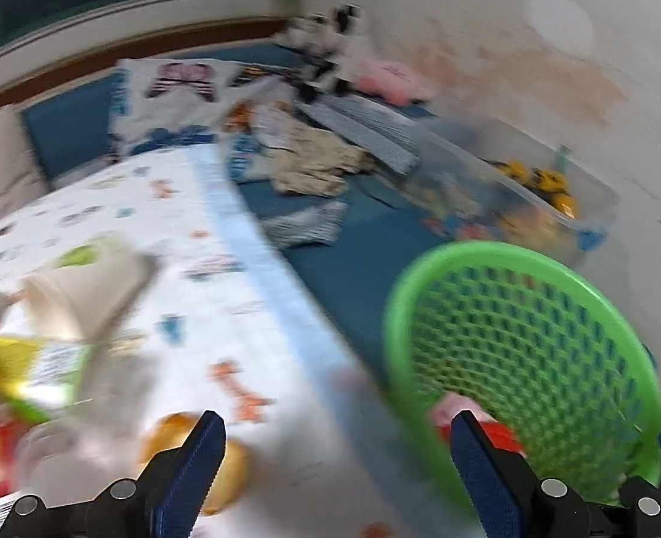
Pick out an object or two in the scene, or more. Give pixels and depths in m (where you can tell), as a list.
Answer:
- paper cup [91,285]: 0.209 m
- green mesh basket [520,356]
- cartoon-print tablecloth [287,518]: 0.157 m
- yellow-green label [31,368]: 0.151 m
- orange wrapper [231,478]: 0.156 m

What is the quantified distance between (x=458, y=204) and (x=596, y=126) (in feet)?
1.336

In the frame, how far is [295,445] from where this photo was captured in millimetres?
189

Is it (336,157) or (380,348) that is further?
(336,157)

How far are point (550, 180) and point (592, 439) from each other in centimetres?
60.0

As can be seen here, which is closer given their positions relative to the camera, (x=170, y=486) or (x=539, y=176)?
(x=170, y=486)

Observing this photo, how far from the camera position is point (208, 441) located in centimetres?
9.1

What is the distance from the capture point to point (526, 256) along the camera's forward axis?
0.322 m

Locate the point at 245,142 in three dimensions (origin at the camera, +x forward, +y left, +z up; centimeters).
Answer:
(99.9, 24.2, 37.0)

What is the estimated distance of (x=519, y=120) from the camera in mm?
817

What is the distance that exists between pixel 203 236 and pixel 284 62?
1.092 meters

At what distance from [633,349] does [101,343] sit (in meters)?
0.461

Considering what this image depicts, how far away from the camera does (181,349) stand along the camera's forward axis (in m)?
0.233

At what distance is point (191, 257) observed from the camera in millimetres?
304

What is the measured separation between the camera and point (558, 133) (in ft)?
2.405

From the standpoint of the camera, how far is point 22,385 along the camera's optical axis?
14.3 centimetres

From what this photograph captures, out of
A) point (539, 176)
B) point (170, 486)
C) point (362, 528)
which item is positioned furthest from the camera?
point (539, 176)

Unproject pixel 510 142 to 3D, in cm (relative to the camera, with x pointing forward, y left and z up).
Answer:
(85.1, -46.8, 35.0)
